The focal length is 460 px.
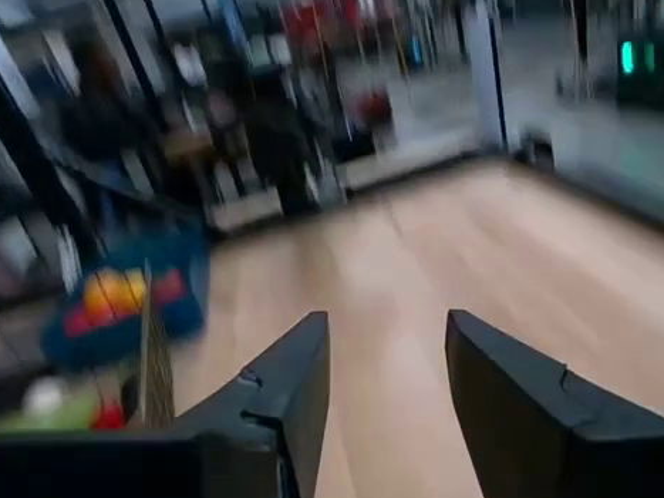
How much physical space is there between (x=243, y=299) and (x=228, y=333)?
2.44 inches

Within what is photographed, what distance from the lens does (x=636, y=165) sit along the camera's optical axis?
1.913m

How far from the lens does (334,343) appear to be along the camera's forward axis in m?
0.443

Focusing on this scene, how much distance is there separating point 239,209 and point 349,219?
0.245 m

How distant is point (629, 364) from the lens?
1.077 feet

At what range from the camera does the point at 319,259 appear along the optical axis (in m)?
0.590

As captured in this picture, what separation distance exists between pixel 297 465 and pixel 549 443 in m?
0.036

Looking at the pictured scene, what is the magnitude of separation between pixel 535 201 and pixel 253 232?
406 mm

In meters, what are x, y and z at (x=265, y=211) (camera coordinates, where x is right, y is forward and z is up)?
(-0.112, 0.782, 0.064)

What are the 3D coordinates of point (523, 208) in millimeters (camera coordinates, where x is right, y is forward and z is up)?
(235, 556, 50)

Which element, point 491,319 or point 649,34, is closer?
point 491,319

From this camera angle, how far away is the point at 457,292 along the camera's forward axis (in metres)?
0.456

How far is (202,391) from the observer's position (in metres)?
0.436

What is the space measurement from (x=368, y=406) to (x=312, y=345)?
305 mm

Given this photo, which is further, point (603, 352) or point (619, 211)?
point (619, 211)

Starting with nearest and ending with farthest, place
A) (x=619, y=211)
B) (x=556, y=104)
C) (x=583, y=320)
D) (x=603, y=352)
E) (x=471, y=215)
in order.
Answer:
(x=603, y=352) → (x=583, y=320) → (x=619, y=211) → (x=471, y=215) → (x=556, y=104)

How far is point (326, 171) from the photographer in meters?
0.773

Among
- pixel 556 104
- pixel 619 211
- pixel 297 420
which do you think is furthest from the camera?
pixel 556 104

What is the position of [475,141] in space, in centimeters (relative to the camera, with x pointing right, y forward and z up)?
(24.9, 79.0, 18.6)

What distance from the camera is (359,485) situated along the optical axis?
0.310m

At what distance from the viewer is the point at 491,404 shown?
81 mm

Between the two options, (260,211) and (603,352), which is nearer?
(603,352)
